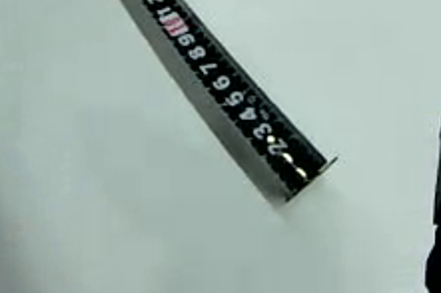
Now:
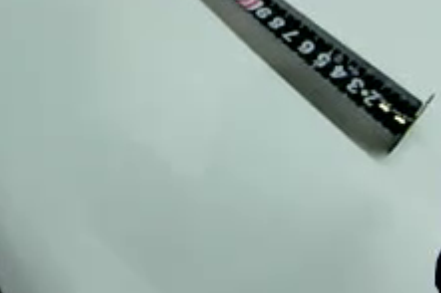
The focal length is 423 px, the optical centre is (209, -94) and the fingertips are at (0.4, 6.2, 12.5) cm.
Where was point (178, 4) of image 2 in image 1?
[108, 17]
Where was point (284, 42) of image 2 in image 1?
[199, 76]
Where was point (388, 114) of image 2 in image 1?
[290, 166]
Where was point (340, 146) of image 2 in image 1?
[240, 188]
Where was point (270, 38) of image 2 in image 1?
[186, 70]
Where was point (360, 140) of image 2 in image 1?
[262, 186]
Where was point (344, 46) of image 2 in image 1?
[258, 88]
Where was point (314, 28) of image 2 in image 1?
[233, 64]
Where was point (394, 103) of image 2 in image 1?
[298, 156]
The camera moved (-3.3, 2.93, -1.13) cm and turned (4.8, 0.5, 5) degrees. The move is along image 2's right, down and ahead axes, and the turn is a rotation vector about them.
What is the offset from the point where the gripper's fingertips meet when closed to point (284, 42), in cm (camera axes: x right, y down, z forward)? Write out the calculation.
In image 1: (199, 76)
Lens distortion: noticeable, but triangulation still works here
With the camera's turn undone = (199, 76) rotated by (-4.8, -0.5, -5) degrees = (212, 119)
Disparity in y = 119 - 42 = 77 px
Pixels from centre = 119 - (-94) = 213 px
Depth = (focal length * move down - pixels from centre * move ahead) / disparity = (423 * 2.93 - 213 * (-1.13)) / 77 = (1239.39 - (-240.69)) / 77 = 1480.08 / 77 = 19.2 cm
Right of the camera ~ 3.6 cm
Down from the camera ~ 6.5 cm
From the fingertips = (right, down, depth) - fingertips = (3.6, 6.5, 19.2) - (0.4, 6.2, 12.5) = (3.2, 0.3, 6.7) cm
Is that point where the fingertips would close? no
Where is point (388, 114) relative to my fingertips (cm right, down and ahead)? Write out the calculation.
In image 1: (290, 166)
Lens distortion: too large to triangulate
Depth by eye ~ 15.1 cm
Right of the camera ~ 7.5 cm
Down from the camera ~ 8.7 cm
From the fingertips = (right, down, depth) - fingertips = (7.5, 8.7, 15.1) - (0.4, 6.2, 12.5) = (7.1, 2.5, 2.6) cm
Is that point where the fingertips would close? no
